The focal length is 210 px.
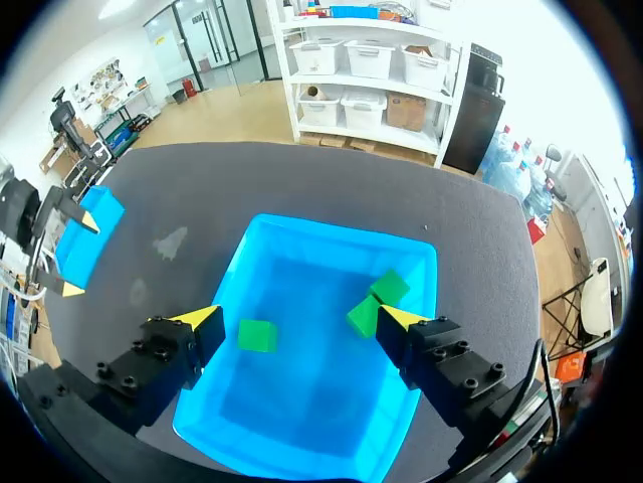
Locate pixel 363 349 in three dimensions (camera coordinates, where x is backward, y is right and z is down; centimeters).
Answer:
(-18.1, 5.3, 11.2)

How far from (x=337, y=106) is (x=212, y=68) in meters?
3.019

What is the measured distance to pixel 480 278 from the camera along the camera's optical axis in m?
0.200

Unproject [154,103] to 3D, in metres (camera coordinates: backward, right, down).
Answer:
(-2.842, -3.176, -2.709)

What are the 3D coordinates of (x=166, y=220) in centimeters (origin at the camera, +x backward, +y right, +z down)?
(-31.5, -25.3, -2.5)

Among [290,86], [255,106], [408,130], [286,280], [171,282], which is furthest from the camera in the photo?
[255,106]

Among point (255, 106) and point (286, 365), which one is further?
point (255, 106)

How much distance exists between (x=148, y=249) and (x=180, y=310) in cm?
14.5

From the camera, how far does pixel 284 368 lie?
7.10 inches

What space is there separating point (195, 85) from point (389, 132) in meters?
3.770

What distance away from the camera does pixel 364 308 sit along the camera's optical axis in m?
0.173

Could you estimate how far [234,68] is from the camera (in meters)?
2.501

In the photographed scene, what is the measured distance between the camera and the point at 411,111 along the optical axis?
3.778 ft

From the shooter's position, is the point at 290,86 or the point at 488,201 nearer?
the point at 488,201

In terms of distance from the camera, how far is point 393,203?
0.897ft

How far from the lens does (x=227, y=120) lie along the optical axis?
202.7cm

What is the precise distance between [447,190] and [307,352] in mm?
297

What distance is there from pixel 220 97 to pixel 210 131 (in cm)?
121.7

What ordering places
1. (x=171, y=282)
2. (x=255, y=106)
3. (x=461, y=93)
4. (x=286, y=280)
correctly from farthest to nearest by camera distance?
(x=255, y=106), (x=461, y=93), (x=171, y=282), (x=286, y=280)

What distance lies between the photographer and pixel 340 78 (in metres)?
1.024

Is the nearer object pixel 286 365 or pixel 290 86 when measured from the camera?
pixel 286 365

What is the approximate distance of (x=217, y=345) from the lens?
0.318 feet

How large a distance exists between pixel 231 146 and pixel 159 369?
44.1 centimetres
